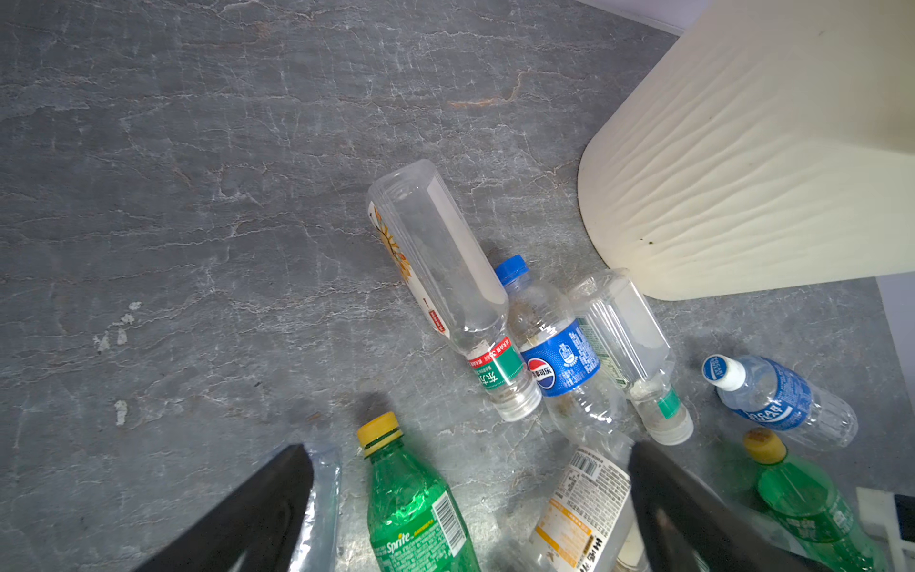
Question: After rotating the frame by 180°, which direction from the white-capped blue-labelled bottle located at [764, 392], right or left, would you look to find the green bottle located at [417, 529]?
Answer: Right

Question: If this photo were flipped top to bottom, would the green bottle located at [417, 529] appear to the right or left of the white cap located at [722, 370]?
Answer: Left

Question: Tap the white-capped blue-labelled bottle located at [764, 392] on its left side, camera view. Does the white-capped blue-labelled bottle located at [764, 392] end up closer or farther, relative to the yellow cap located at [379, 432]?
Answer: Farther

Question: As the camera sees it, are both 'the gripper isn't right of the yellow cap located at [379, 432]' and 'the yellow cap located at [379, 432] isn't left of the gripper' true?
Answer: No

